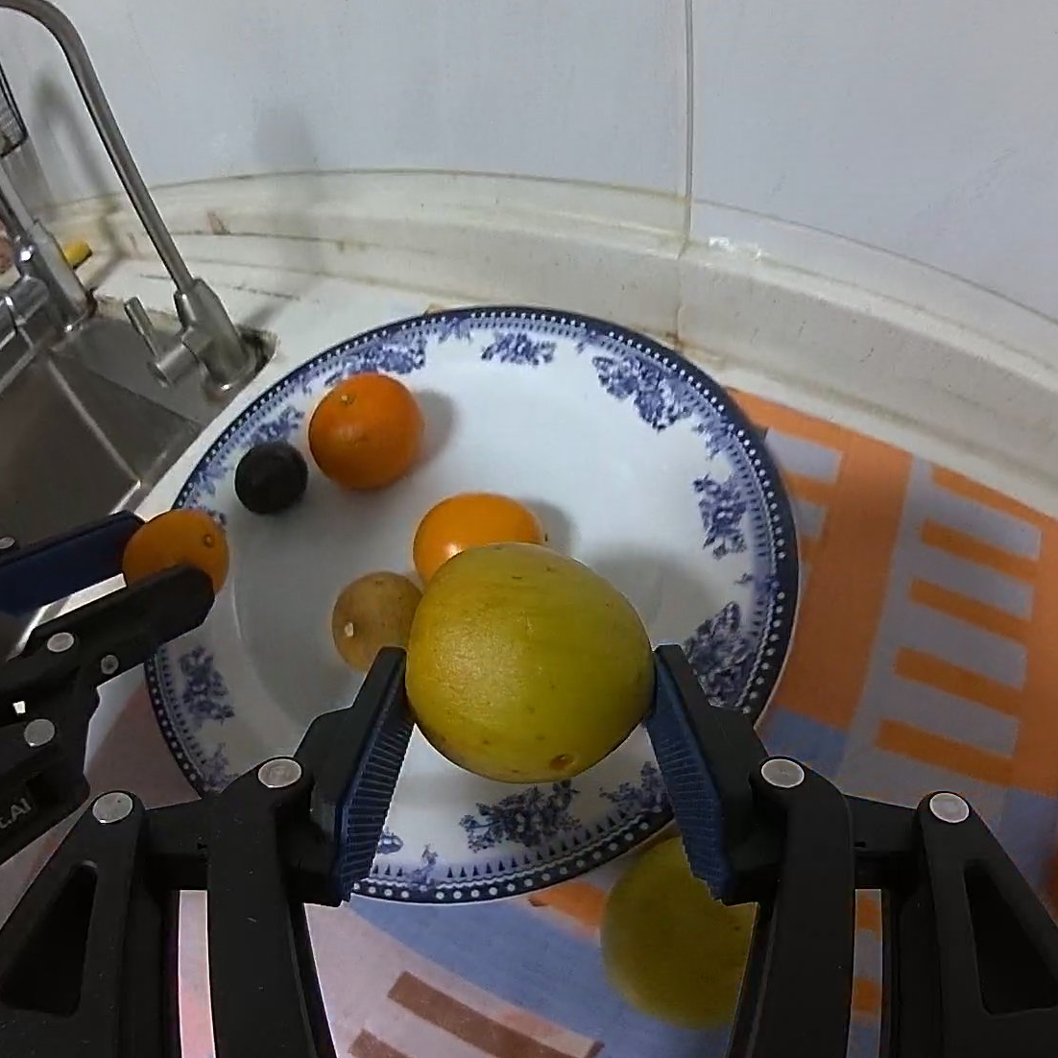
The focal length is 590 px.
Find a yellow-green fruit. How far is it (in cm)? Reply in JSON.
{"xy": [528, 656], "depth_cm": 9.5}
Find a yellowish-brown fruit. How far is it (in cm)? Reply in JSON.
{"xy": [373, 609], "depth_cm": 15.2}
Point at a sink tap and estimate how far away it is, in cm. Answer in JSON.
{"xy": [213, 344], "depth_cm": 27.0}
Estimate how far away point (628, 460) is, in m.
0.20
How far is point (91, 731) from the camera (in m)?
0.16
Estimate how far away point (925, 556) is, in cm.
16.6
